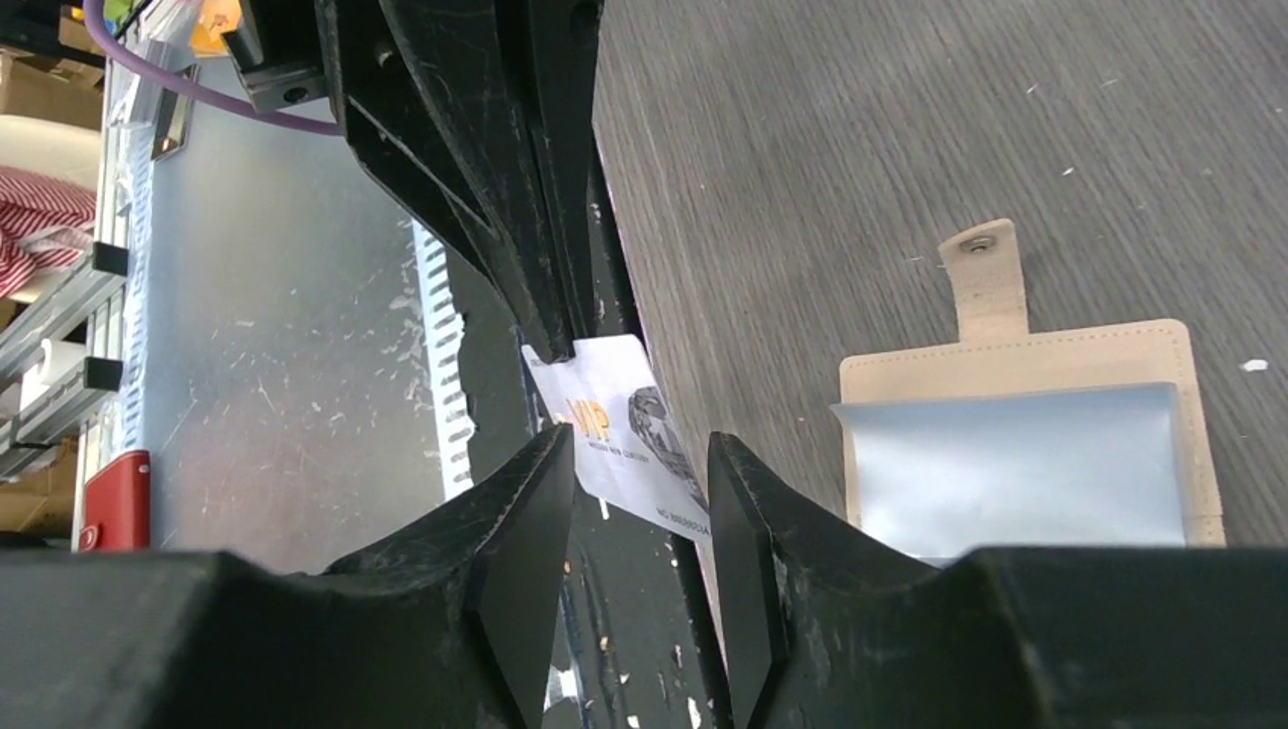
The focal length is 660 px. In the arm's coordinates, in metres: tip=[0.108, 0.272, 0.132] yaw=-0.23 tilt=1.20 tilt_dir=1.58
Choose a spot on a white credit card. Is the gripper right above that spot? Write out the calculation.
White credit card: at (597, 388)
Going straight down, the gripper lands at: (641, 442)
Offset right in the image ≈ -0.015 m
Offset up in the image ≈ 0.015 m
Image right, in the arm's axes = (cos(yaw), sin(yaw)) = (cos(-0.23), sin(-0.23)) = (0.974, -0.228)
Image up, in the arm's axes = (-sin(yaw), cos(yaw)) = (0.228, 0.974)
Move = offset right · image right + offset up · image up = -0.015 · (0.974, -0.228) + 0.015 · (0.228, 0.974) = (-0.011, 0.018) m
Goal = tip + move = (0.108, 0.272) + (-0.011, 0.018) = (0.097, 0.290) m
Distance to move = √((-0.011)² + 0.018²) = 0.021 m
Lined up (within 0.02 m)? 0.021 ≥ 0.02, so no
